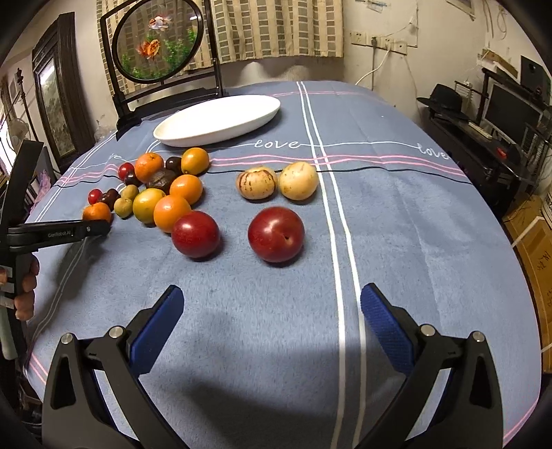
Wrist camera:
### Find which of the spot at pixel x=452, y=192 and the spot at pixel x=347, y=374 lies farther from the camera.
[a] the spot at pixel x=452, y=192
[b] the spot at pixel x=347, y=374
[a] the spot at pixel x=452, y=192

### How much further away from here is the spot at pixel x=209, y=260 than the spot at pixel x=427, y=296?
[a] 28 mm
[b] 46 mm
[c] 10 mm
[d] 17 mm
[b] 46 mm

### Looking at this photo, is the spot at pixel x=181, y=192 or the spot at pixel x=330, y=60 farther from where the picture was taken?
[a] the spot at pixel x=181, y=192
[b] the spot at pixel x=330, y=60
[b] the spot at pixel x=330, y=60

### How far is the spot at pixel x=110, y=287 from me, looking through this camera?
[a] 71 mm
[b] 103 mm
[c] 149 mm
[c] 149 mm

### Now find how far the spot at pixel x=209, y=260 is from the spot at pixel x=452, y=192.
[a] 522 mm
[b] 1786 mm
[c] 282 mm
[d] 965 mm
[c] 282 mm

